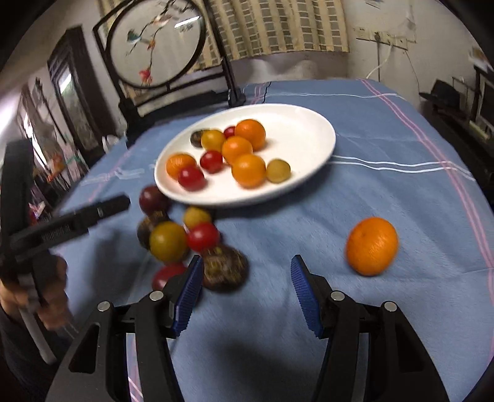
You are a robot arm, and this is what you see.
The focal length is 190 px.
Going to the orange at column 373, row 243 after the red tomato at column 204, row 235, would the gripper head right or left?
Right.
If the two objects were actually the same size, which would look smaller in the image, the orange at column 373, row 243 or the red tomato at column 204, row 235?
The red tomato.
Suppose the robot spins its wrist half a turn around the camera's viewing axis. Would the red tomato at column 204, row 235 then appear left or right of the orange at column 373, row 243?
Right.
